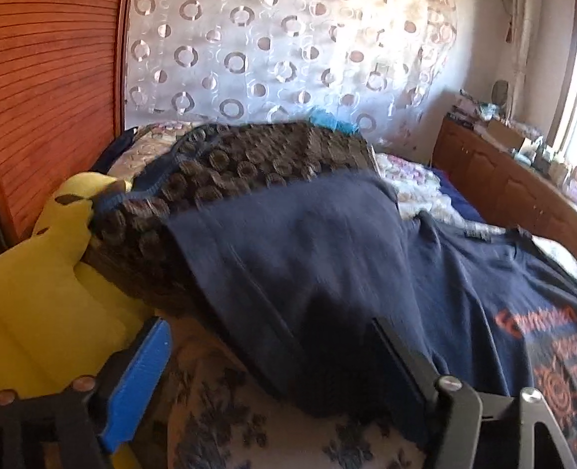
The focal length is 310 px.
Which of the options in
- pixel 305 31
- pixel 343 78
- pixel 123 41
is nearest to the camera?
pixel 123 41

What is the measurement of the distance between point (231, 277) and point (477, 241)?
351 millimetres

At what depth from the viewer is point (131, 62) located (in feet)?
5.275

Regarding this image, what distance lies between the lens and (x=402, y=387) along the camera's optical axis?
0.247ft

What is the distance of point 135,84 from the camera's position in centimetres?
170.1

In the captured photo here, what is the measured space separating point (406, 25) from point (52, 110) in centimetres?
206.9

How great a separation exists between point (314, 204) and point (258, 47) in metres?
1.928

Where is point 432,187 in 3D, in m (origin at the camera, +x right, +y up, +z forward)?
(0.656, 0.214, 1.278)

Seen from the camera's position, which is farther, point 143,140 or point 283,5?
point 283,5

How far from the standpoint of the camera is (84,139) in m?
0.758

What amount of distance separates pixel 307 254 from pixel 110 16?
108.1 centimetres

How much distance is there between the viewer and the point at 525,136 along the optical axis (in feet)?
4.570

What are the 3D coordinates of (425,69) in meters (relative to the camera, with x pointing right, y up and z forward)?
(0.987, 1.162, 1.797)

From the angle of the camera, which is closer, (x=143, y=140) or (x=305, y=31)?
(x=143, y=140)

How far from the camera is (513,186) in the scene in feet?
4.640

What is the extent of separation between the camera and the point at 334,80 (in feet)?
6.118

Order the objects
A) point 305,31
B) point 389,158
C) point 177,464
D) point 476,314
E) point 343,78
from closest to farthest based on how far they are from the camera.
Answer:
point 177,464, point 476,314, point 389,158, point 305,31, point 343,78

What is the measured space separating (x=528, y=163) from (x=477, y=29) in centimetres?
115.3

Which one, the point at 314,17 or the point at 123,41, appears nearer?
the point at 123,41

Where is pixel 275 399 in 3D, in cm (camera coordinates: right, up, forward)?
(-0.6, -9.2, 15.4)

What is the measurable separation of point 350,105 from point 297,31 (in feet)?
2.056

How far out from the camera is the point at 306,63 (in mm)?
1782

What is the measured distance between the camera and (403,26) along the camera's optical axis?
1.622 meters
